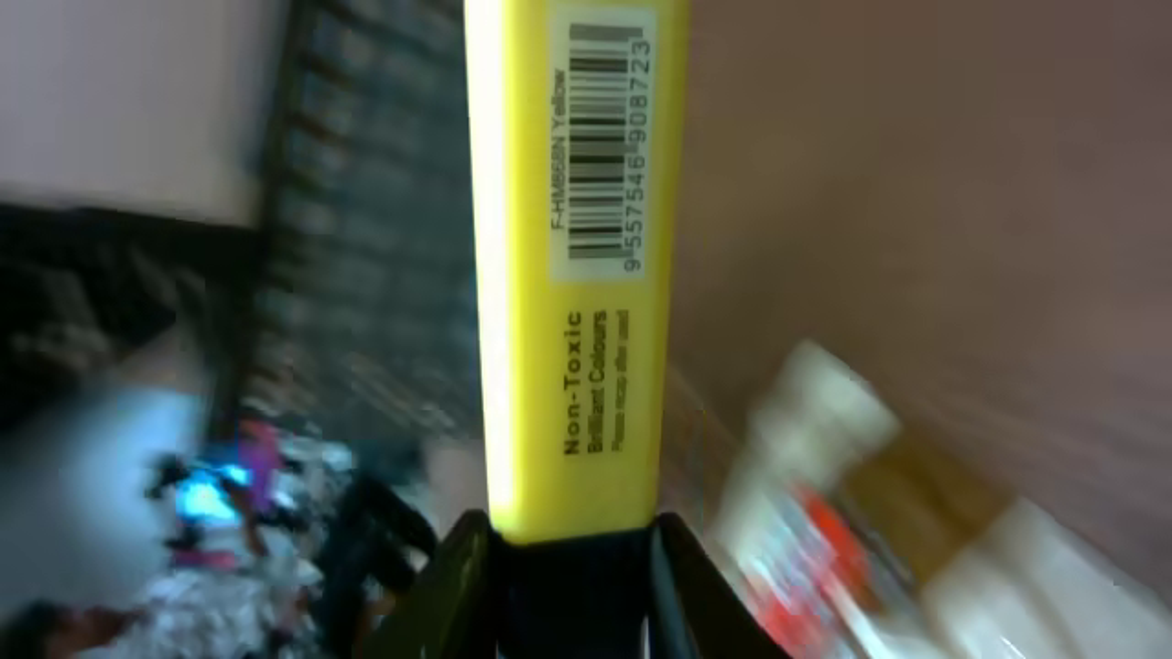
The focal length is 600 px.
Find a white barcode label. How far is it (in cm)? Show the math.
Pixel: (599, 35)
Endpoints: (552, 143), (649, 143)
Apparent size = 649 - 552 = 97 px
Real size ~ 1.1 cm
Depth = focal length * real size / apparent size = 600 * 1.1 / 97 = 6.8 cm
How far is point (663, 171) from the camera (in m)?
0.072
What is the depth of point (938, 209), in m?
0.245
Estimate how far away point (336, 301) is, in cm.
46.8
